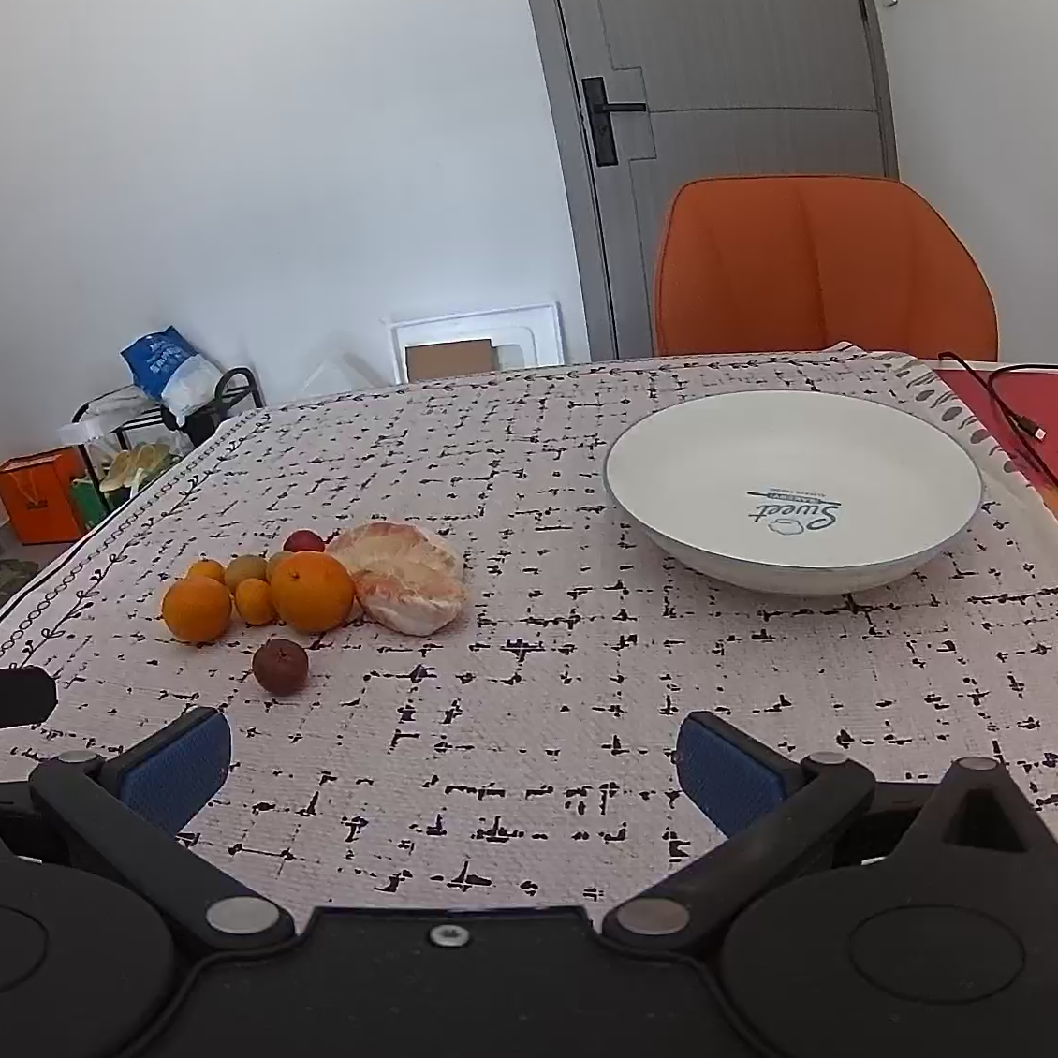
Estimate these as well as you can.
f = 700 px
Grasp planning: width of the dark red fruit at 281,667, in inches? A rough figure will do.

1 in

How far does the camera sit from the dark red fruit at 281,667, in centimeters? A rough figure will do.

31 cm

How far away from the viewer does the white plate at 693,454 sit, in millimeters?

397 mm

